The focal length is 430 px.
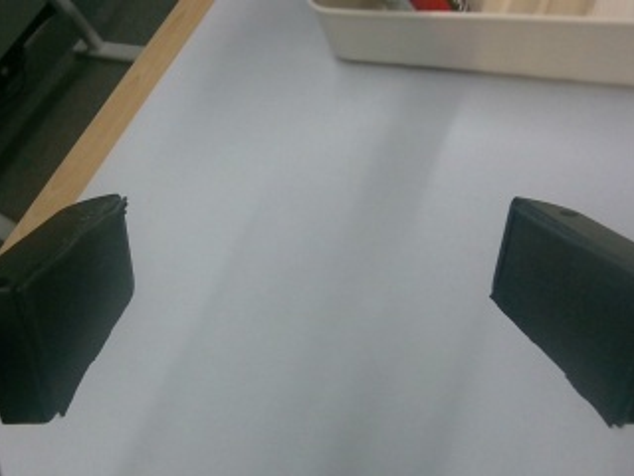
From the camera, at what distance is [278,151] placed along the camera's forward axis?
29.8 cm

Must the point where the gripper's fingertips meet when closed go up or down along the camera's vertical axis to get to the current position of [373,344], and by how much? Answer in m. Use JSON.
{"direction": "down", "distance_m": 0.059}

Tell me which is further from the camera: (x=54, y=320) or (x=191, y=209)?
(x=191, y=209)

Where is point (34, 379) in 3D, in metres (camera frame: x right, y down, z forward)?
(-0.044, 0.022, 0.063)

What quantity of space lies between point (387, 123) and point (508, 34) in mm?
82

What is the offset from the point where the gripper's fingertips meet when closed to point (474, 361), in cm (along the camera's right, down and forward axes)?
(7.7, 6.3, 10.0)

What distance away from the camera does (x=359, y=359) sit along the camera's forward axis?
0.221 meters

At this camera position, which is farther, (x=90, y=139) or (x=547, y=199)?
(x=90, y=139)

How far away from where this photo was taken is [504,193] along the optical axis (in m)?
0.243

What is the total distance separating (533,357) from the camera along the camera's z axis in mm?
203

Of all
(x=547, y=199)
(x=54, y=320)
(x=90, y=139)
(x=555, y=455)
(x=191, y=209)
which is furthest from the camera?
(x=90, y=139)

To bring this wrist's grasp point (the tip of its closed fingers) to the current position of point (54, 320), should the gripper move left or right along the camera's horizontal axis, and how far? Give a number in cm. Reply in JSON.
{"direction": "left", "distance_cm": 4.0}

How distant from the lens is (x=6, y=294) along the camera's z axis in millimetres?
58

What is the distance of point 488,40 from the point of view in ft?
0.811

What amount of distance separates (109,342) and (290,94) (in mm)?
214

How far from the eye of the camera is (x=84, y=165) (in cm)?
37.0

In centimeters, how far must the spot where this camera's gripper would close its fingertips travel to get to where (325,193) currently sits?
16.6

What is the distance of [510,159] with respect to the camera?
0.826 feet

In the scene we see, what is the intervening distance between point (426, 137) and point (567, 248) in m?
0.203

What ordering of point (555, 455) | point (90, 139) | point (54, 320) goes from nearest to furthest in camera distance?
point (54, 320)
point (555, 455)
point (90, 139)

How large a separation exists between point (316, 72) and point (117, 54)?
60.60 inches

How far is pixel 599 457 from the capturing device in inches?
7.17

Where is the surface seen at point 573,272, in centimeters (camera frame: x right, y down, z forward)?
(4.5, 0.6, 8.0)

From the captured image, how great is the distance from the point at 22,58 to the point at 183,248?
2039 millimetres

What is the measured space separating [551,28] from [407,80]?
0.304 feet

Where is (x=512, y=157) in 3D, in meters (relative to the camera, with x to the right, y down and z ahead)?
(0.110, -0.045, 0.252)

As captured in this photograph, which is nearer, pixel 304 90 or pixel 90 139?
pixel 304 90
